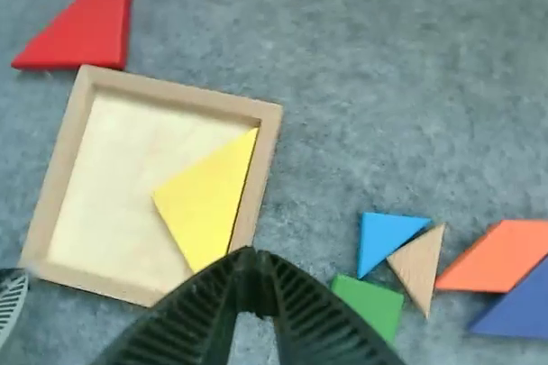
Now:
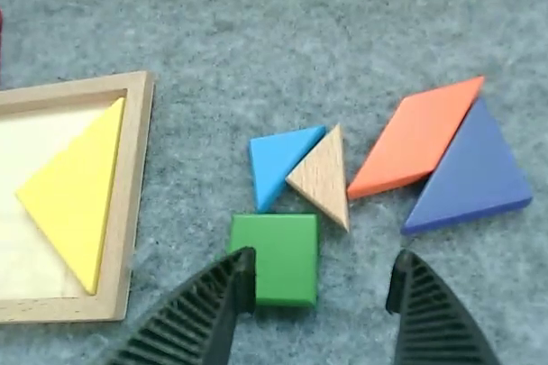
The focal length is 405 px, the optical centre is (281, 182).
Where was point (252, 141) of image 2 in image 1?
[367, 214]
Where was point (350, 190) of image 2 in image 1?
[437, 285]
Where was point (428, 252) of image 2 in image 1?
[478, 348]
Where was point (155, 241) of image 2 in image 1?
hidden
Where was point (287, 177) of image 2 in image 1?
[389, 258]
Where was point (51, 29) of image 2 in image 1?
[186, 7]
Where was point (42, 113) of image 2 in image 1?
[175, 108]
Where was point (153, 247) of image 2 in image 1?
hidden
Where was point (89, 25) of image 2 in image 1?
[227, 18]
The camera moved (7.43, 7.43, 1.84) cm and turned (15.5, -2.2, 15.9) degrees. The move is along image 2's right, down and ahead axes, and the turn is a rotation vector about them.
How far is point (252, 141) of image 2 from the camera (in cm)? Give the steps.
In image 1: (367, 214)
Lens distortion: small
Without the rotation = (367, 214) rotated by (-15.5, 2.2, -15.9) degrees = (410, 299)
Parallax in x = 410 - 252 = 158 px
Pixels from centre = 410 - 281 = 129 px
Depth = (focal length * move right - pixels from centre * move ahead) / parallax = (405 * 7.43 - 129 * 1.84) / 158 = (3009.15 - 237.36) / 158 = 2771.79 / 158 = 17.5 cm
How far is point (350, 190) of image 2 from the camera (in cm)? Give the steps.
In image 1: (437, 285)
Lens distortion: small
Without the rotation = (437, 285) rotated by (-15.5, 2.2, -15.9) degrees = (513, 358)
Parallax in y = 358 - 190 = 168 px
Pixels from centre = 358 - 182 = 176 px
Depth = (focal length * move down - pixels from centre * move ahead) / parallax = (405 * 7.43 - 176 * 1.84) / 168 = (3009.15 - 323.84) / 168 = 2685.31 / 168 = 16.0 cm
